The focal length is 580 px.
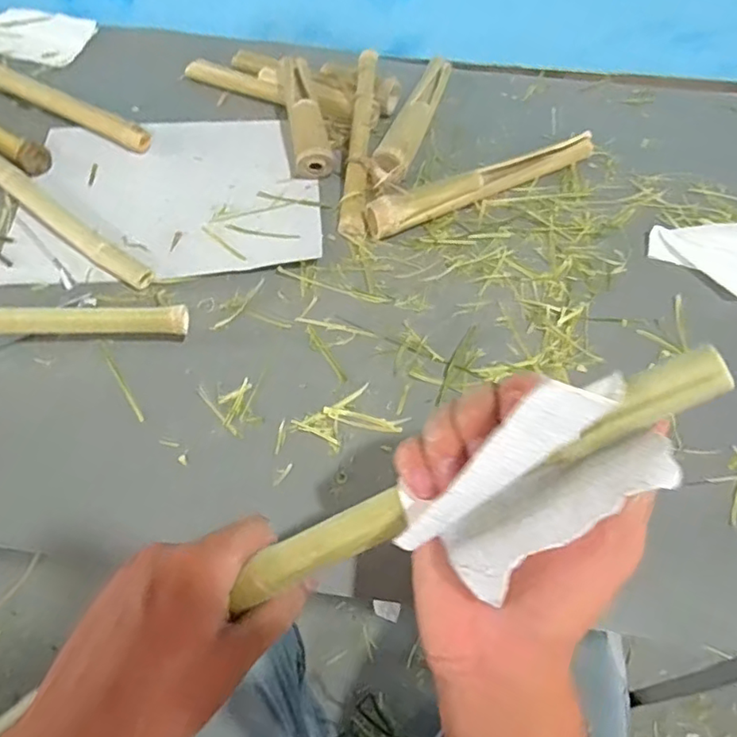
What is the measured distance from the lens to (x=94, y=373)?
435 mm

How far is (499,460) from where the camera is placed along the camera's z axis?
0.228 m

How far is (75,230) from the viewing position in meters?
0.509

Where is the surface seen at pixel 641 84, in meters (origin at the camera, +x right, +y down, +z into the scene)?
(0.332, -0.345, 0.702)

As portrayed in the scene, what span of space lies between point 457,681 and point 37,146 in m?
0.591

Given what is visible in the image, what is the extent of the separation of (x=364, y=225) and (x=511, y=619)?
387mm

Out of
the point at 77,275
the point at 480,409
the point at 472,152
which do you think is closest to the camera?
the point at 480,409

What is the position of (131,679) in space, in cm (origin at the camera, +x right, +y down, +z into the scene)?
(-9.8, 12.8, 24.3)

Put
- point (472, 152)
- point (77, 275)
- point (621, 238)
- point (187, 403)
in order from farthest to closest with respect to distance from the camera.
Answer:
point (472, 152) > point (621, 238) > point (77, 275) > point (187, 403)

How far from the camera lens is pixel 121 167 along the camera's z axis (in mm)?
587

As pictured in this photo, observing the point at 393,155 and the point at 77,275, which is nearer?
the point at 77,275

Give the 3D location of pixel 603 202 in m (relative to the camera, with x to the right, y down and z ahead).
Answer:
(0.230, -0.162, 0.566)

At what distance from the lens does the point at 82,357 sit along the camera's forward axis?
44.5 centimetres

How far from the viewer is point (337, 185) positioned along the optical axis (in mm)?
575

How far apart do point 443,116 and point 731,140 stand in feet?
1.031

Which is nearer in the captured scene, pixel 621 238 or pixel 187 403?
pixel 187 403

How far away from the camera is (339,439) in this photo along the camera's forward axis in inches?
15.90

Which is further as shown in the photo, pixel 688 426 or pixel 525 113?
pixel 525 113

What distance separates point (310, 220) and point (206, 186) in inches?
4.42

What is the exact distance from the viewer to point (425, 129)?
62.0 centimetres

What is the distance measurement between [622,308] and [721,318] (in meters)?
0.082

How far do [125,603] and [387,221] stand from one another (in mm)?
362

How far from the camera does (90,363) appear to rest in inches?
17.38
